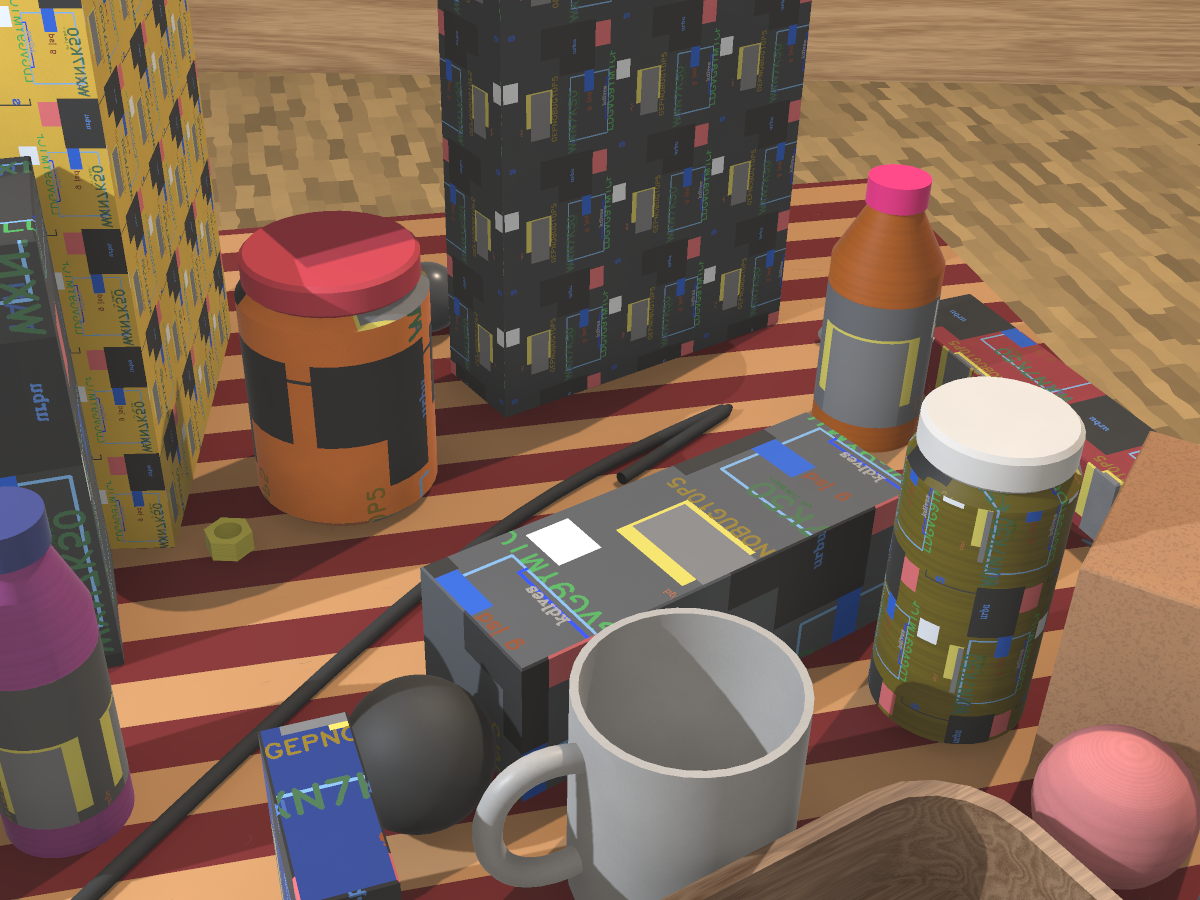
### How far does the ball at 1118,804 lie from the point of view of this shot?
About 49.3 cm

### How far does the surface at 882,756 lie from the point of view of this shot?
About 57.6 cm

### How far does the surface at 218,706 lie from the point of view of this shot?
About 59.0 cm

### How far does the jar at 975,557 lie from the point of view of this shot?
About 52.4 cm

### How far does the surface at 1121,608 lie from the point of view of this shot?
About 52.0 cm

